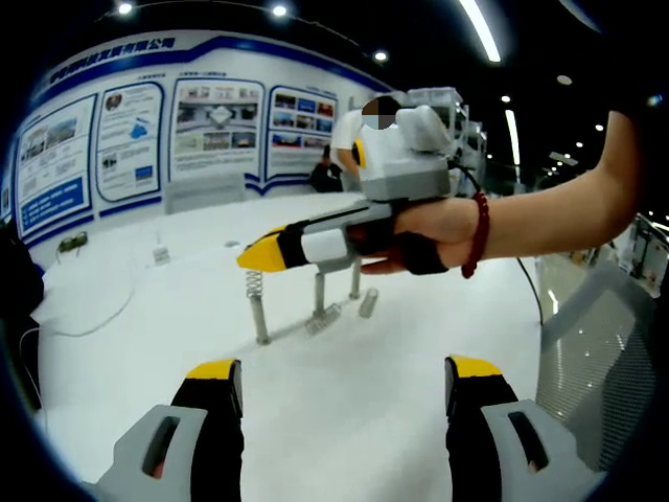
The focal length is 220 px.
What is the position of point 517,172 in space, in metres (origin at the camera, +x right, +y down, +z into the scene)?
(4.069, -1.920, 3.559)

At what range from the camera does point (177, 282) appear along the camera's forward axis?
0.302 m

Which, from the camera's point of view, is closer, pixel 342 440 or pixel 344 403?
pixel 342 440

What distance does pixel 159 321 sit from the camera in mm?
213

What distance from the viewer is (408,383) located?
0.179 m

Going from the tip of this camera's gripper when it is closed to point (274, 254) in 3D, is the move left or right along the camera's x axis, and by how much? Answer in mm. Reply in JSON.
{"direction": "left", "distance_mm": 53}

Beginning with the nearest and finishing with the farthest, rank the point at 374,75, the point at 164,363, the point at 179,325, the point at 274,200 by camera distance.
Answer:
1. the point at 164,363
2. the point at 179,325
3. the point at 274,200
4. the point at 374,75

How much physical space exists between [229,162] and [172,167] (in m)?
0.586

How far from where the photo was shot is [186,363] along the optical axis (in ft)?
0.554

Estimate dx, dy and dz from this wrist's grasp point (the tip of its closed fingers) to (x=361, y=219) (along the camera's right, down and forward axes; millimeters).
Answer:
(11, -84, 32)

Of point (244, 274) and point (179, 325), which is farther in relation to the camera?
point (244, 274)

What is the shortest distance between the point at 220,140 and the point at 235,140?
16.8 centimetres

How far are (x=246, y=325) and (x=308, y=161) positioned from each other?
259.2 centimetres

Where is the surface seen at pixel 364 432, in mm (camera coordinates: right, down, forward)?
(19, 138, 132)

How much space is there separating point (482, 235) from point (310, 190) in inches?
106.70

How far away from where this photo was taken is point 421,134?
0.129 metres

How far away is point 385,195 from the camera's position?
0.487 feet

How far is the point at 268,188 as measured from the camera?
227.4 centimetres

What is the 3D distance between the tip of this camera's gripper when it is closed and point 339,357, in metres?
0.105

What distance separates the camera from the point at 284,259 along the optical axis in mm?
162

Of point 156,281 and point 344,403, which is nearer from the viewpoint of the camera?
point 344,403

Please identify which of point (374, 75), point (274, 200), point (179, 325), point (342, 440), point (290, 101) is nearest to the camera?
point (342, 440)

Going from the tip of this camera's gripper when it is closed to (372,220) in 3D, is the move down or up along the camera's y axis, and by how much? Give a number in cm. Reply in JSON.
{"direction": "up", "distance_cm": 8.3}

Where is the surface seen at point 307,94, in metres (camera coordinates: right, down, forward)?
(-0.375, -1.915, 2.102)

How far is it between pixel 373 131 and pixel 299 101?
8.574ft

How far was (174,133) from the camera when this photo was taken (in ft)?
4.379

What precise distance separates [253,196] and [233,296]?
2.162 meters
